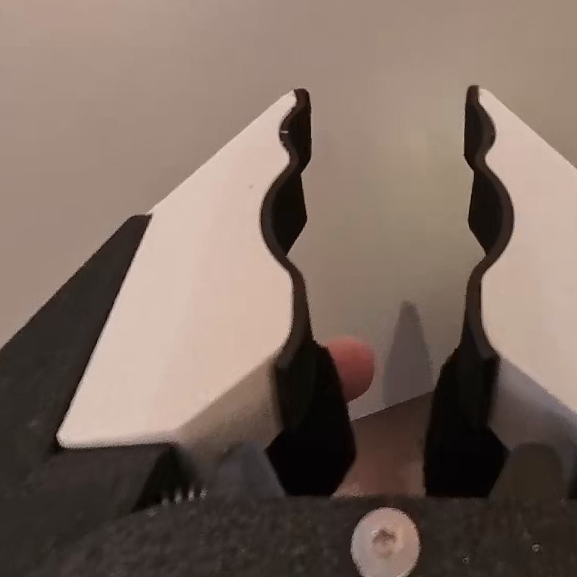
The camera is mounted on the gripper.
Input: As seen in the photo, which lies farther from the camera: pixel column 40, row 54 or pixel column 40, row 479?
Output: Pixel column 40, row 54
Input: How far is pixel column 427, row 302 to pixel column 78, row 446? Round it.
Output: 16 centimeters
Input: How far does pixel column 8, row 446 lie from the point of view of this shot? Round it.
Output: 7 centimeters
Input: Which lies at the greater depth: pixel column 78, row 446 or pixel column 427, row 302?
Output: Pixel column 427, row 302
